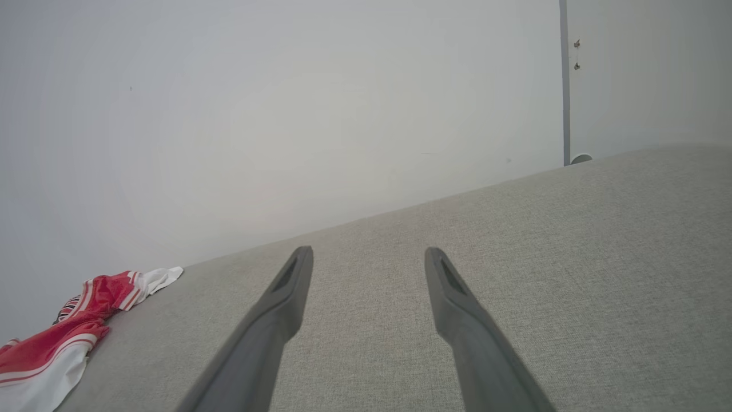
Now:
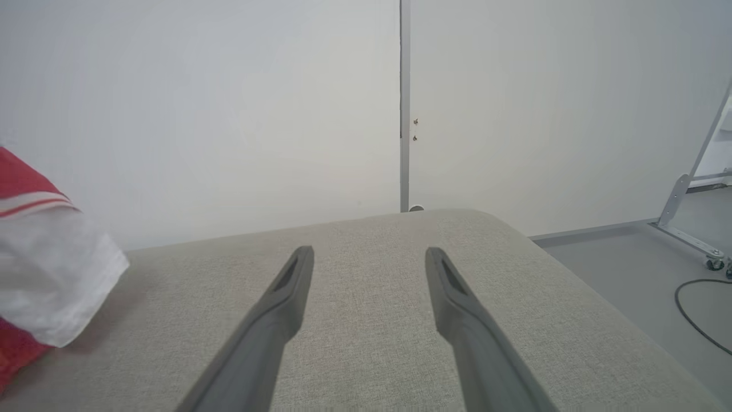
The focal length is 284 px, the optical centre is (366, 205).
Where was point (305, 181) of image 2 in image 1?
[442, 145]
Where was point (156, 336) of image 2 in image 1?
[345, 319]
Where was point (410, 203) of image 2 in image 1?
[573, 153]
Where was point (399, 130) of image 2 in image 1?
[560, 59]
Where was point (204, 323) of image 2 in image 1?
[389, 306]
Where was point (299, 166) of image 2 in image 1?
[435, 130]
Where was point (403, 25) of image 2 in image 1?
out of view
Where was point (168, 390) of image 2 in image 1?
[375, 380]
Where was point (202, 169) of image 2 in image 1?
[338, 151]
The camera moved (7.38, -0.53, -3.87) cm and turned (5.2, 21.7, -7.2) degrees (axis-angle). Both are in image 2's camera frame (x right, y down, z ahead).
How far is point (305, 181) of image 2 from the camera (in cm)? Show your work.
In image 1: (442, 145)
Lens distortion: small
Corrected for the turn = (442, 145) rotated by (-5.2, -21.7, 7.2) degrees = (337, 176)
Parallax in x = 337 - 305 = 32 px
Pixels from centre = 337 - 366 = -29 px
Depth = (focal length * move right - pixels from centre * move ahead) / parallax = (284 * 7.38 - (-29) * (-3.87)) / 32 = (2095.92 - 112.23) / 32 = 1983.69 / 32 = 62.0 cm
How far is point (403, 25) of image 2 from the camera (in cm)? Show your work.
In image 1: out of view, so can't triangulate
Depth by eye ~ 53.5 cm
